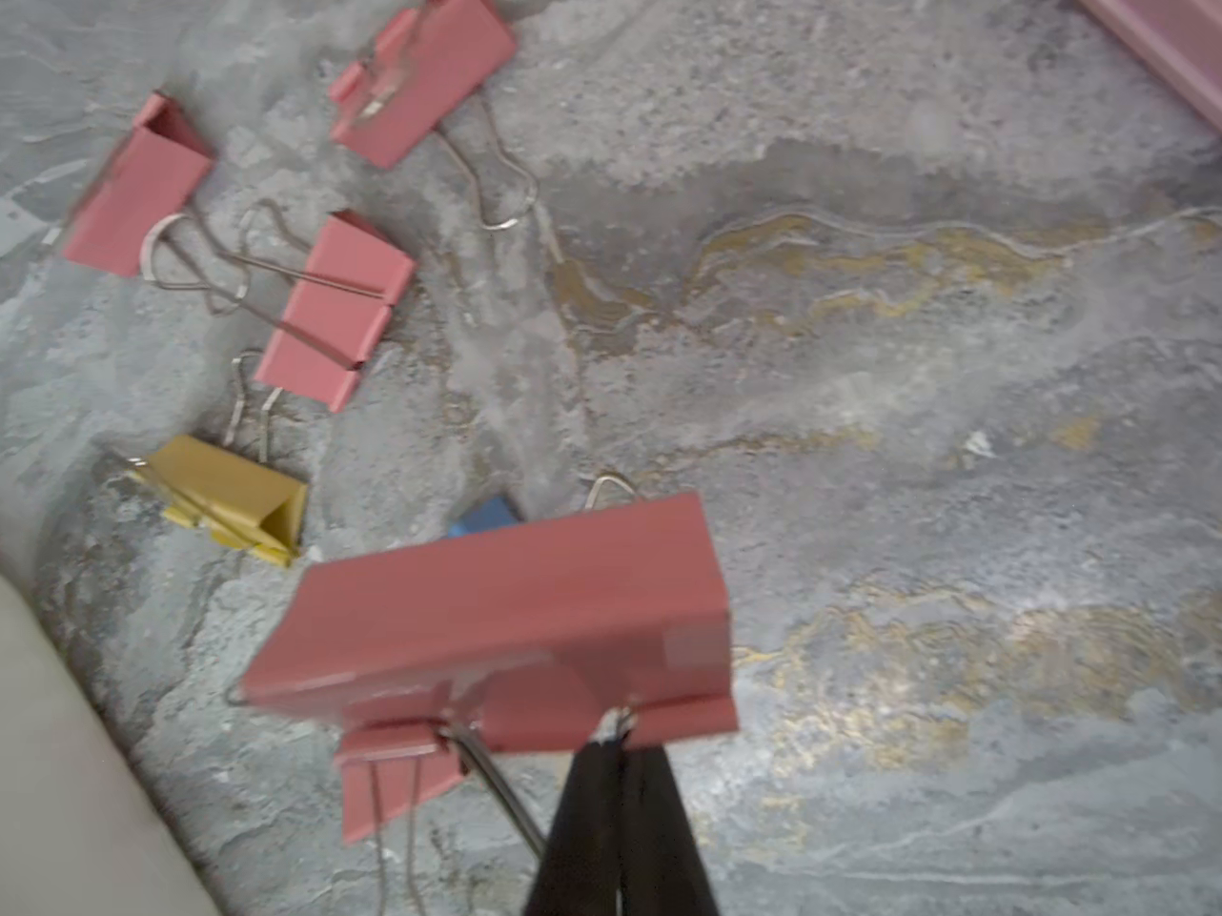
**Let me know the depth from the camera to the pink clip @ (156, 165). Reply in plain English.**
Looks like 192 millimeters.

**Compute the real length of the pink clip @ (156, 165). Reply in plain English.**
Looks like 53 millimeters.

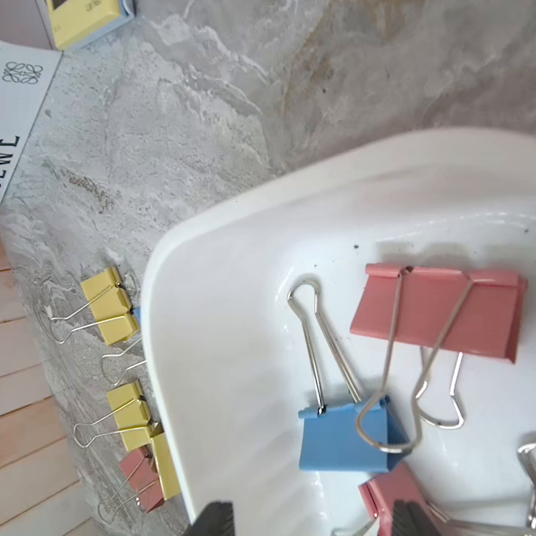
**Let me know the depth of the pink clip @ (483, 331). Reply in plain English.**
Looks like 109 millimeters.

